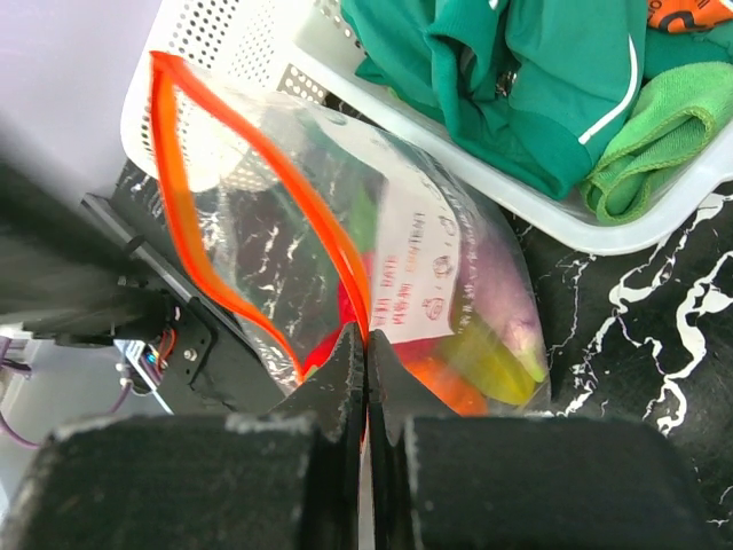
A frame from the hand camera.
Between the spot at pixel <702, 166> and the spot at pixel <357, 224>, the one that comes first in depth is the spot at pixel <357, 224>.
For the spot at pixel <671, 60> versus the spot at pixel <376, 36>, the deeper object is the spot at pixel <376, 36>.
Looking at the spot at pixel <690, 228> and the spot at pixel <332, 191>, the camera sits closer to the spot at pixel <332, 191>.
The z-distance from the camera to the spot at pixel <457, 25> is 0.238 m.
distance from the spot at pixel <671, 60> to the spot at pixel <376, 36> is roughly 0.194 m
